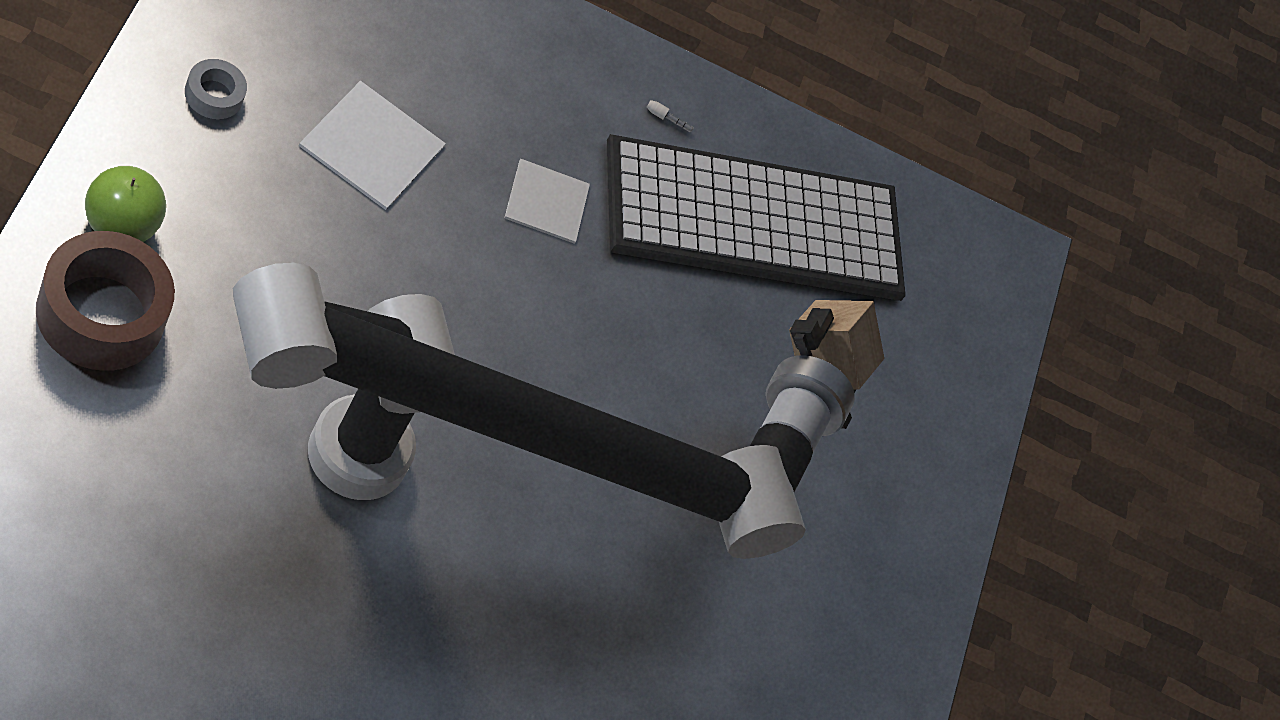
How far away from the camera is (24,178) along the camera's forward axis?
3.172m

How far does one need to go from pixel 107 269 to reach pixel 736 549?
0.592 metres

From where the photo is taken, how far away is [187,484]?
2.129 m

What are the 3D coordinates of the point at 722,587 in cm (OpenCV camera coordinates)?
(7.3, 20.2, 225.7)

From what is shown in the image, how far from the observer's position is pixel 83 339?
2.116 m

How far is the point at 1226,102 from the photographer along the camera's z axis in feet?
13.051

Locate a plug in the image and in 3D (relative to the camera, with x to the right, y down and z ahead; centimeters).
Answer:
(664, 112), at (2.4, -24.2, 249.4)

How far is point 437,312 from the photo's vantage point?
204.9 cm

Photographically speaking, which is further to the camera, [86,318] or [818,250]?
[818,250]

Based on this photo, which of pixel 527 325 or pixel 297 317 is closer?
pixel 297 317

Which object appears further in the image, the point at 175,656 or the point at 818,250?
the point at 818,250

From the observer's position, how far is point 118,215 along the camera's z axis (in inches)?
85.59

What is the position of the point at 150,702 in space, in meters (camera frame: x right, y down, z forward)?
(-0.389, 0.272, 2.022)

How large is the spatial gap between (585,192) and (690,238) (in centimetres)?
10.9

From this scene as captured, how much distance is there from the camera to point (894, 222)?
8.268ft

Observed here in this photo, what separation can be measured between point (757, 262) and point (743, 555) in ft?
1.299

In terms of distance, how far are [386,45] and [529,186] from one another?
0.197 m

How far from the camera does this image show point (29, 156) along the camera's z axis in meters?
3.190
